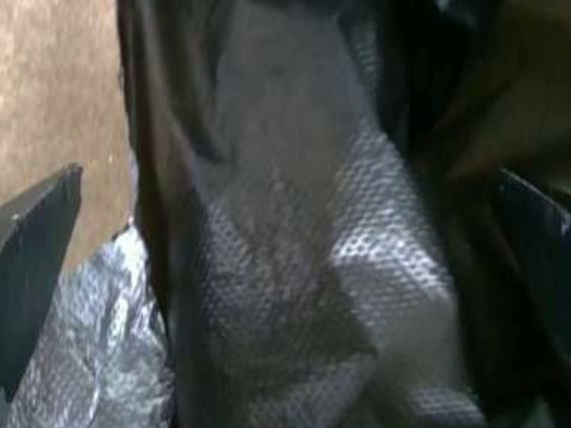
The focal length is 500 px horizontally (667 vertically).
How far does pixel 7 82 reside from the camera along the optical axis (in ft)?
1.242

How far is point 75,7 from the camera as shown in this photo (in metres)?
0.407

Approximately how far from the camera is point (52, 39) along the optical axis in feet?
1.298

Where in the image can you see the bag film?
(280, 259)

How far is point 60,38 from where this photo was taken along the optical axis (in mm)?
398

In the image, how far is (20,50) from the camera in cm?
38.7

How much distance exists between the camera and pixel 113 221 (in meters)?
0.379

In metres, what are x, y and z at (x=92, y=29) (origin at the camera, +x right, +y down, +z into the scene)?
(-0.168, -0.120, 0.407)

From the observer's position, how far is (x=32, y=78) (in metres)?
0.385

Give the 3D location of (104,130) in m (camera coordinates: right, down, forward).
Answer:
(-0.149, -0.052, 0.392)

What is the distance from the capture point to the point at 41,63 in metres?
0.389
